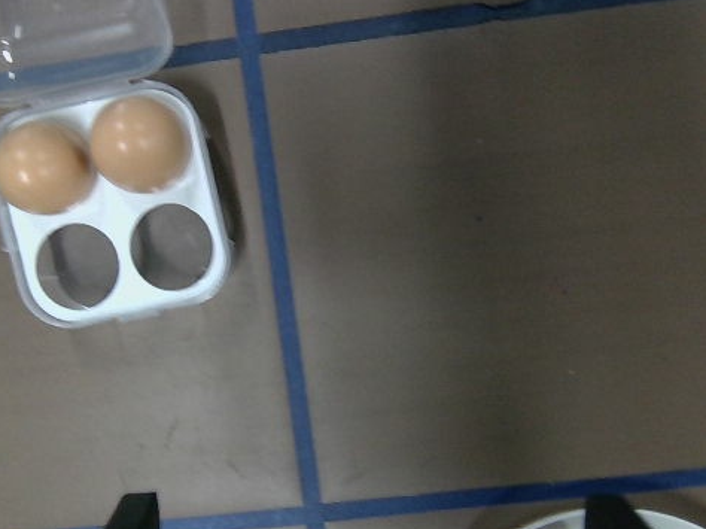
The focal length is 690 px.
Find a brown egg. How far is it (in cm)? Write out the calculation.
Pixel: (137, 137)
Edges: (91, 144), (188, 144)
Apparent size = 188 - 91 = 97 px
Real size ≈ 4.2 cm
Distance = focal length * real size / apparent size = 690 * 4.2 / 97 = 29.9 cm
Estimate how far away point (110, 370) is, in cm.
36.5
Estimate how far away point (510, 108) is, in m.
0.338
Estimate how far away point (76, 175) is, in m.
0.309
